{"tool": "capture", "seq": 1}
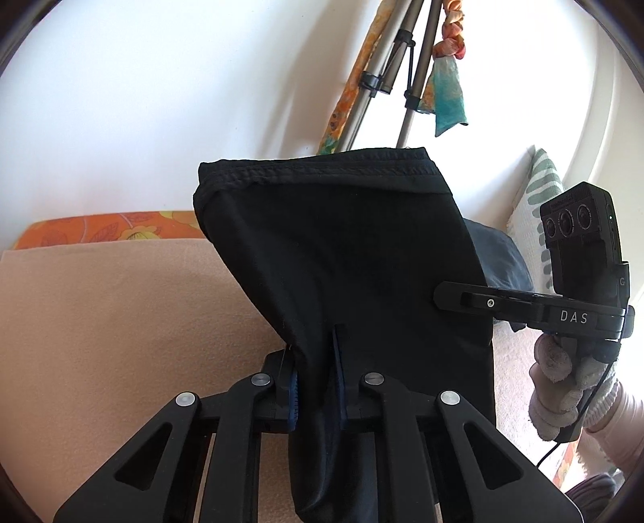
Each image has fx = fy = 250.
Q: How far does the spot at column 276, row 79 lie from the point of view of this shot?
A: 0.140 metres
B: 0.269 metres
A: B
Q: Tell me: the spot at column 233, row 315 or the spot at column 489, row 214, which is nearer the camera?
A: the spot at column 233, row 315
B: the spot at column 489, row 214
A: A
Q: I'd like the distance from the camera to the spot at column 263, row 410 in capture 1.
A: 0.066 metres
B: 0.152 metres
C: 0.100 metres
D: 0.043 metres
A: A
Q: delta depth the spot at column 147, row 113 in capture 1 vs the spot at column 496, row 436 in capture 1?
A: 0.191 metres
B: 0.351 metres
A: A
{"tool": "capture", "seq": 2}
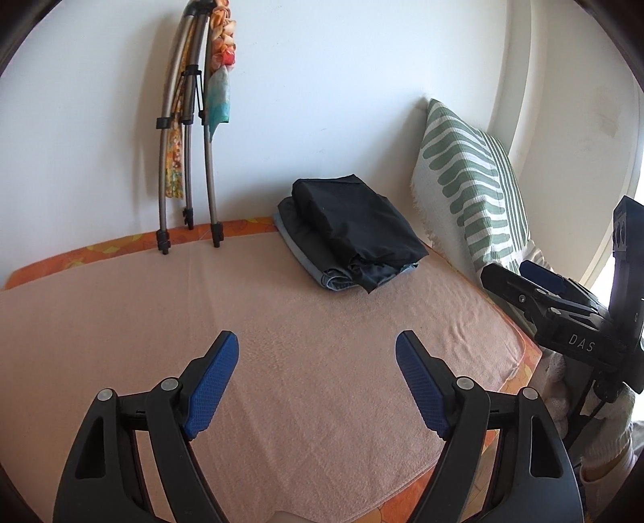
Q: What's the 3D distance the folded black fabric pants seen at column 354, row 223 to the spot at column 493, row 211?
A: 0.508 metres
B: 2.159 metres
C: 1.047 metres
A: A
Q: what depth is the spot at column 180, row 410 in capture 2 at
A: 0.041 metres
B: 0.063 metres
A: B
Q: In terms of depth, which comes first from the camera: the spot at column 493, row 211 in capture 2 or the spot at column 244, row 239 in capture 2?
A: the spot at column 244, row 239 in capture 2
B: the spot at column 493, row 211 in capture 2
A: A
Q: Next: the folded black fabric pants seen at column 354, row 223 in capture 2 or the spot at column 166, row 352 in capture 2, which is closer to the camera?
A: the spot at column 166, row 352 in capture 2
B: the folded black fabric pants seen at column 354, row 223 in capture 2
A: A
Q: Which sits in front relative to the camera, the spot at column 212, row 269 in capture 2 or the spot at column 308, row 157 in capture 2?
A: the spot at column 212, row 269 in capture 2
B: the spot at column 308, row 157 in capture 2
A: A
